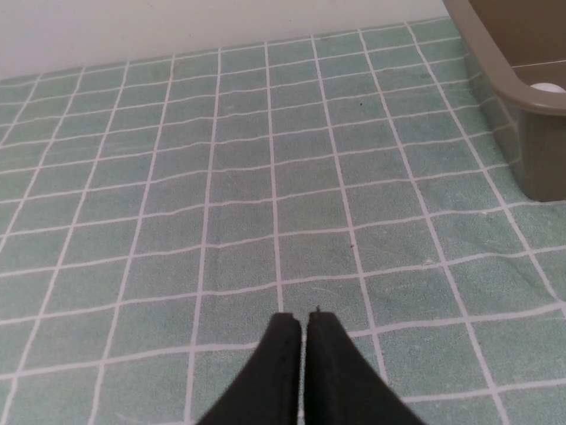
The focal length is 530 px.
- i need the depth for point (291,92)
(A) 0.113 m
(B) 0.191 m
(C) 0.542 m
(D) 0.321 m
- C
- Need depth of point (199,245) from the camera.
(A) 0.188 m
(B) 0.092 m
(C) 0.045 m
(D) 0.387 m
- D
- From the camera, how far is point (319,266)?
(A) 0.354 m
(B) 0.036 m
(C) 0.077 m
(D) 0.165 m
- A
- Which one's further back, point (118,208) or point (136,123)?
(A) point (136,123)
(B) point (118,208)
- A
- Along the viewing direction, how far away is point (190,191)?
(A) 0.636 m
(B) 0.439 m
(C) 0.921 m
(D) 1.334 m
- B
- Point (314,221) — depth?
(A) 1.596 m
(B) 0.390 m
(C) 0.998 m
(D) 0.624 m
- B
